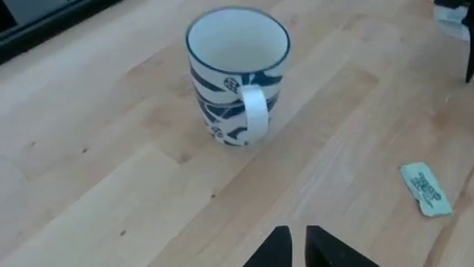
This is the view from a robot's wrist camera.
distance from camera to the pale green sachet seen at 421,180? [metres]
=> 0.351
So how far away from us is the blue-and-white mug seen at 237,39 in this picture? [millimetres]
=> 309
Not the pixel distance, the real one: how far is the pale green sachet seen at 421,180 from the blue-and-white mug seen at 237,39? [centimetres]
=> 23.2
